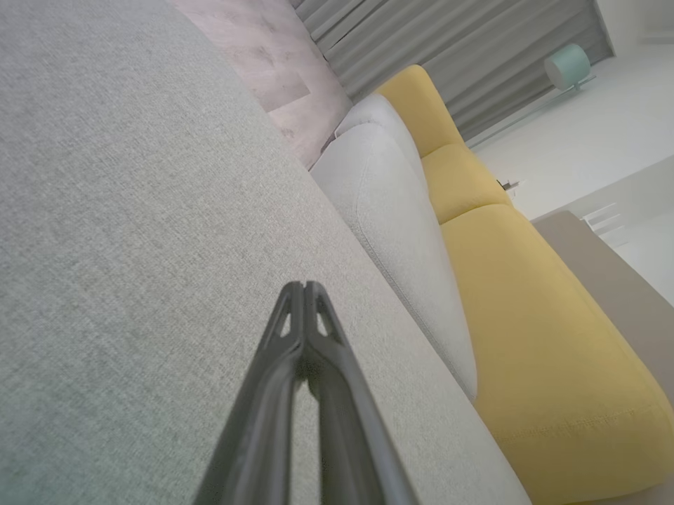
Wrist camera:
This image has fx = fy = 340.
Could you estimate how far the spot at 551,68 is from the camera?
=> 9 feet
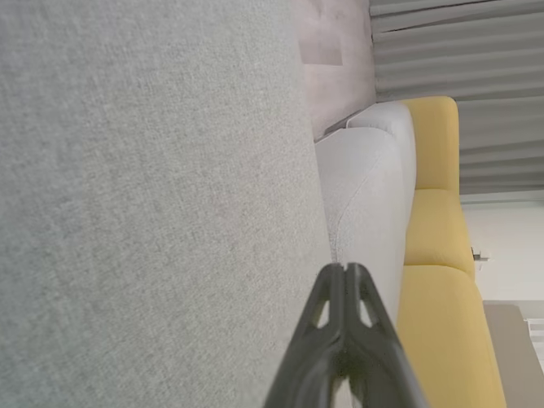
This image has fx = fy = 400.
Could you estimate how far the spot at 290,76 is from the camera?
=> 1 foot
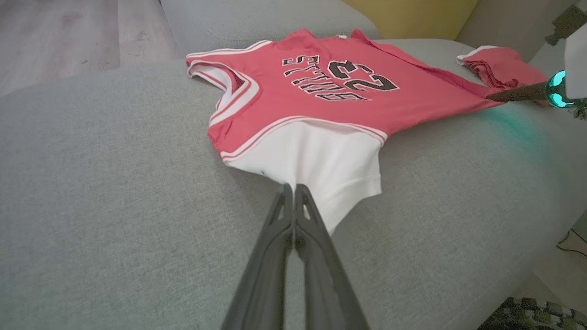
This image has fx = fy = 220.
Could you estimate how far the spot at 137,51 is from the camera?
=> 4 feet
